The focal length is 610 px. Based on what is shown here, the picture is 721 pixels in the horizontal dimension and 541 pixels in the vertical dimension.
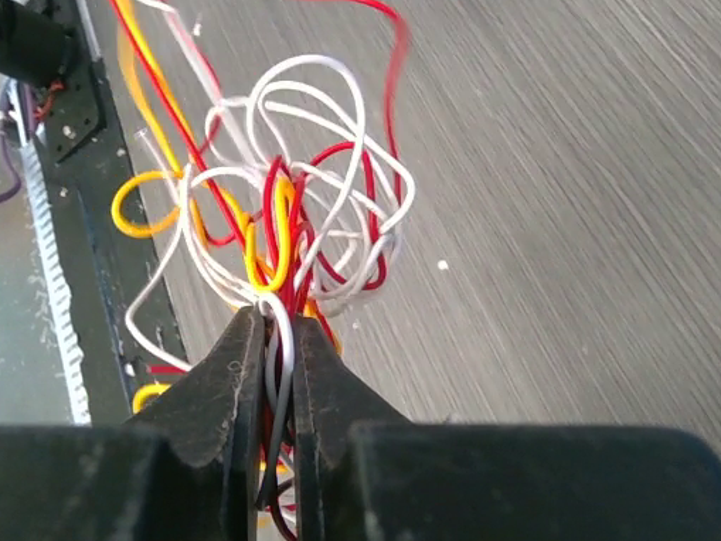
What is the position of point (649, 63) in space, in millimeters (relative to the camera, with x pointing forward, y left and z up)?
(303, -136, 98)

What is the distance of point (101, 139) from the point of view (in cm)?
49.7

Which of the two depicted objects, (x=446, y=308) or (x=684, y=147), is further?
(x=446, y=308)

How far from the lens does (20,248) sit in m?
0.530

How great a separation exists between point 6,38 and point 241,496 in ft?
1.700

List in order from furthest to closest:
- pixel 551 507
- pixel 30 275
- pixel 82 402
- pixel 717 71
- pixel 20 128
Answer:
pixel 20 128 → pixel 30 275 → pixel 82 402 → pixel 717 71 → pixel 551 507

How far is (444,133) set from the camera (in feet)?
1.144

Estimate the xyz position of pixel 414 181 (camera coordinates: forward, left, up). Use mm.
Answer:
(353, -29, 50)

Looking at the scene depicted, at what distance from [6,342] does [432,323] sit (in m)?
0.404

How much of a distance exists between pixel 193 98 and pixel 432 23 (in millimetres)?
191

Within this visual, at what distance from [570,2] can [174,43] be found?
0.973 feet

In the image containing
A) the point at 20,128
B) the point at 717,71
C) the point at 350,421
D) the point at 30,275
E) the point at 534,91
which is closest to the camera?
the point at 350,421

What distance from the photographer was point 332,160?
0.381 metres

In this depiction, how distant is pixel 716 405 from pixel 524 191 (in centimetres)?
12.6

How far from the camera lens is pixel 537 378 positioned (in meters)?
0.308

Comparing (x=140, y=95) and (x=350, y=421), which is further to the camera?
(x=140, y=95)

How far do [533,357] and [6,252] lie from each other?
1.574 ft

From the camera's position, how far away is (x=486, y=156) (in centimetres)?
33.6

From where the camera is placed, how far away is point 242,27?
0.437 m

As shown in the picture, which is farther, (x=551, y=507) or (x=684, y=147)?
(x=684, y=147)

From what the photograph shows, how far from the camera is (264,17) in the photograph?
1.402ft

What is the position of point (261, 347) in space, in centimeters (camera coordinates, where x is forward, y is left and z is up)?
(12.0, 2.0, -1.5)

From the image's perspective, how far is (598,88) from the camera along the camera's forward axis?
0.313m
